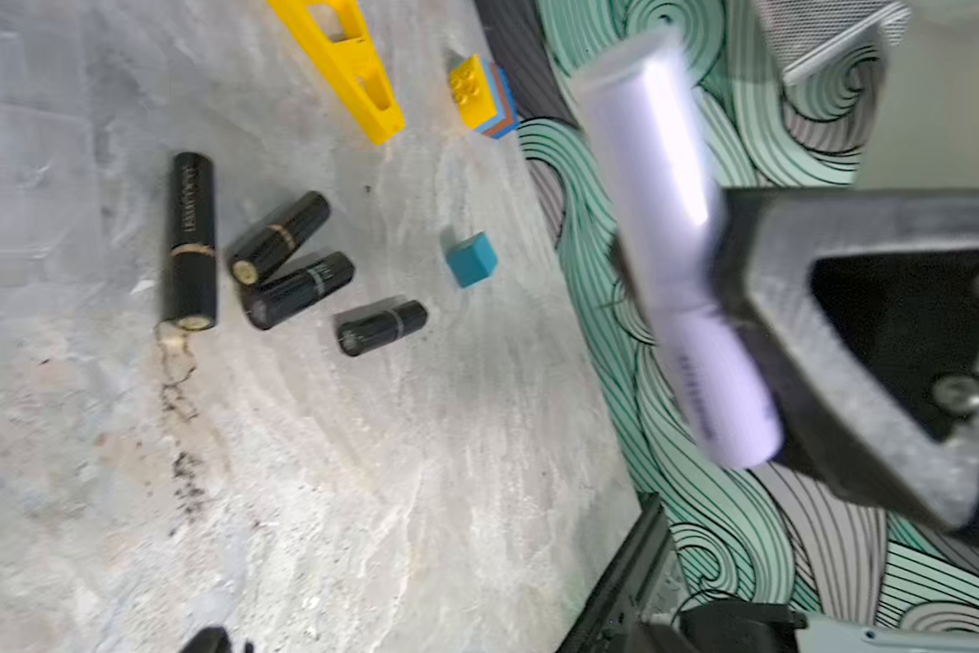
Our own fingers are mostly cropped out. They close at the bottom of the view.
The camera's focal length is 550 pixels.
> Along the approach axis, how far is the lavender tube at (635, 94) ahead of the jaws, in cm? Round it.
Around 3 cm
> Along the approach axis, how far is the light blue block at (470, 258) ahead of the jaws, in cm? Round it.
Around 38 cm
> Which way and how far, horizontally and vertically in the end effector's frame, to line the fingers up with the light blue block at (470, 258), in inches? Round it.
1 in right / 3 in down
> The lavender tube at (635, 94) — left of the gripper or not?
Nope
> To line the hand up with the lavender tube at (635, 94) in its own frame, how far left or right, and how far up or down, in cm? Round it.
3 cm right / 8 cm up
